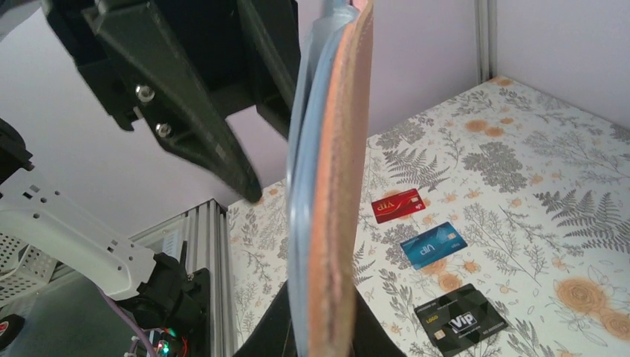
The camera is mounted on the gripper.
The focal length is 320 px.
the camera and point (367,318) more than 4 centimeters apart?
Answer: yes
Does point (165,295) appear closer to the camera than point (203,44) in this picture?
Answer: no
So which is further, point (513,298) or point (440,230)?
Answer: point (440,230)
